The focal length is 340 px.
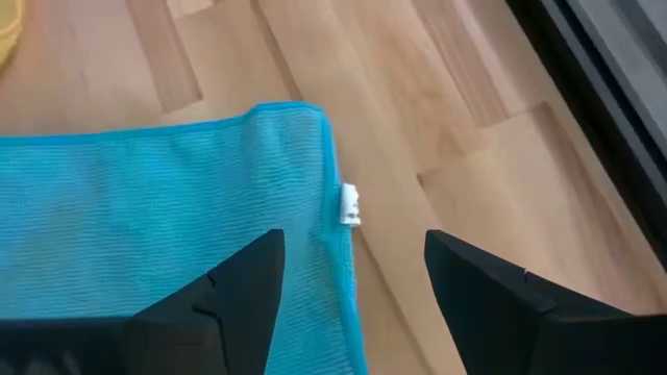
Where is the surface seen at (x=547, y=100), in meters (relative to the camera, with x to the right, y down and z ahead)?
(0.122, -0.050, 0.190)

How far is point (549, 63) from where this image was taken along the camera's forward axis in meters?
0.192

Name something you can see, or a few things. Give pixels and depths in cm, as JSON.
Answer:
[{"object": "white tag", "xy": [350, 204], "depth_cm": 16.5}]

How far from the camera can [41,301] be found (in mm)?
159

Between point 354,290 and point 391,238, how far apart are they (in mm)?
32

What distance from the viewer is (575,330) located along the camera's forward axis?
0.173 ft

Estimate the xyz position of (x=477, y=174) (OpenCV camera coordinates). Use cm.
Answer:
(7.8, -0.8, 18.2)

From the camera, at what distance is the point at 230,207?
0.541ft

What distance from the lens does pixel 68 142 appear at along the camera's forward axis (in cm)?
17.0

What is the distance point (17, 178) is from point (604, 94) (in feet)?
0.994

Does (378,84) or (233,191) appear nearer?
(233,191)

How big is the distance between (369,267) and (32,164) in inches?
6.97

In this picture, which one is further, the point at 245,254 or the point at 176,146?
the point at 176,146

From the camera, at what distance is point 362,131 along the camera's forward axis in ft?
0.607

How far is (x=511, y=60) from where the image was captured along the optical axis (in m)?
0.194

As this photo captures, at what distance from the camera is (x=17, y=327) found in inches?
1.29

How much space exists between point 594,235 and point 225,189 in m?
0.193

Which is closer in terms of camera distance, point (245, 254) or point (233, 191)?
point (245, 254)
